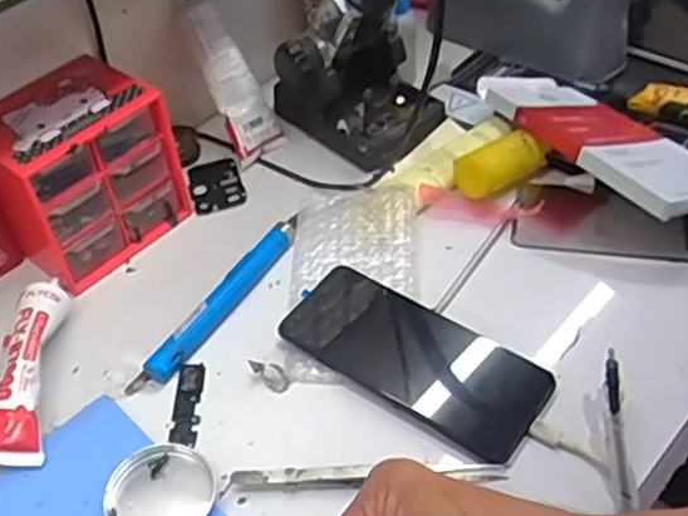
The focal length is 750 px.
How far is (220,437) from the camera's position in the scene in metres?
0.470

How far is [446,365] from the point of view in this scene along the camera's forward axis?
0.832 meters

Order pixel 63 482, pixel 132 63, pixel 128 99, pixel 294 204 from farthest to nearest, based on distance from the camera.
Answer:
pixel 132 63, pixel 294 204, pixel 128 99, pixel 63 482

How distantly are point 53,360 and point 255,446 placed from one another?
0.165 m

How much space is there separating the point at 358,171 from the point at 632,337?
0.254 metres

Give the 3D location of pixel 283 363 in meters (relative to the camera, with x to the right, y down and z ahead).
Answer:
(-0.041, 0.071, 0.502)

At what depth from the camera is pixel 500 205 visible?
2.012 ft

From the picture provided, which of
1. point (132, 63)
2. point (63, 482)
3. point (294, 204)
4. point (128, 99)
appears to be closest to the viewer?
point (63, 482)

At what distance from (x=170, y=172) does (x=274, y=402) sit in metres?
0.212

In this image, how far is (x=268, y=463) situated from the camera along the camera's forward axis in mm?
456

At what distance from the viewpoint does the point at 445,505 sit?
292mm

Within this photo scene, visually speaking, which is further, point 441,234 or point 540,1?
point 540,1

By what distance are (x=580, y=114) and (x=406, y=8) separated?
0.591 ft

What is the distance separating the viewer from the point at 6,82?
1.858 ft

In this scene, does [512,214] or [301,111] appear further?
[301,111]

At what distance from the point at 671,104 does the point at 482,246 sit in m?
0.226

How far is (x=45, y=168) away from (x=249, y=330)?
17.9 cm

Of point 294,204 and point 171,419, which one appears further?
point 294,204

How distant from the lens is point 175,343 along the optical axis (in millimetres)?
501

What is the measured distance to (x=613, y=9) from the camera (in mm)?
699

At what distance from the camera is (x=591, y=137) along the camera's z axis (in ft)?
1.967

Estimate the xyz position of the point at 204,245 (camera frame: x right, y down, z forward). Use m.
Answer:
(-0.113, -0.010, 0.600)

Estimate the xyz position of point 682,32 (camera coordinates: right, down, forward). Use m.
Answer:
(0.299, -0.201, 0.708)
